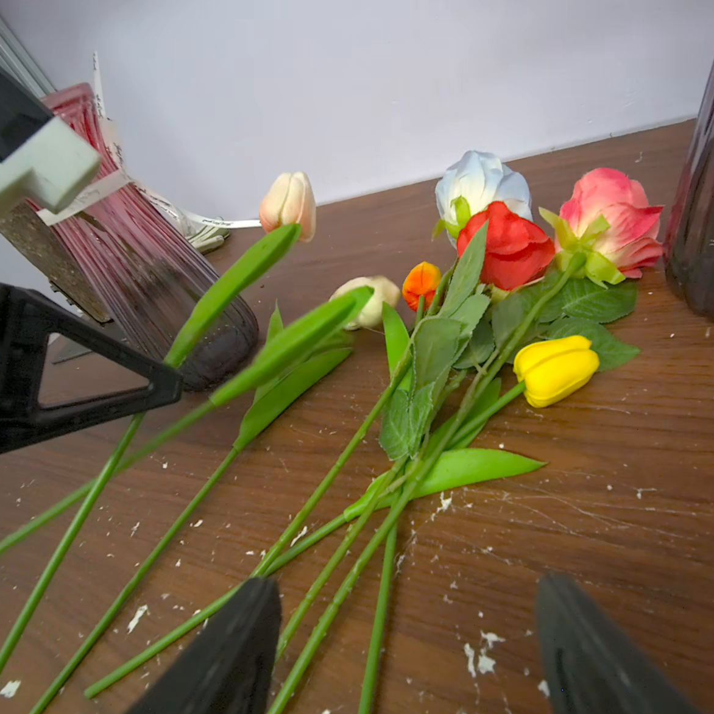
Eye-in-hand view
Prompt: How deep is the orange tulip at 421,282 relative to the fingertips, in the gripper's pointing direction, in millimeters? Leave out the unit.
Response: 254

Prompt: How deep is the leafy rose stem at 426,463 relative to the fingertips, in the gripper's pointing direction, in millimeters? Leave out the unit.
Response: 121

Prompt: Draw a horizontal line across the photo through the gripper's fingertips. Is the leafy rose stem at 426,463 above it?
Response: yes

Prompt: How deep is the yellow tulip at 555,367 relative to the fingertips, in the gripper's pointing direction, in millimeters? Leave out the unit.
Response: 140

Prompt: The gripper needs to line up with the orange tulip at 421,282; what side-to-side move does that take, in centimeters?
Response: right: 2.5

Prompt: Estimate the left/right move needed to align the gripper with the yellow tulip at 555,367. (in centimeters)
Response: right: 9.1

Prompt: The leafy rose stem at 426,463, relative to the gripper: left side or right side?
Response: right

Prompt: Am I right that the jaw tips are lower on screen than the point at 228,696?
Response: no

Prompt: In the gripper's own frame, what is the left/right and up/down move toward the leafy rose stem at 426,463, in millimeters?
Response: right: 20; down: 60

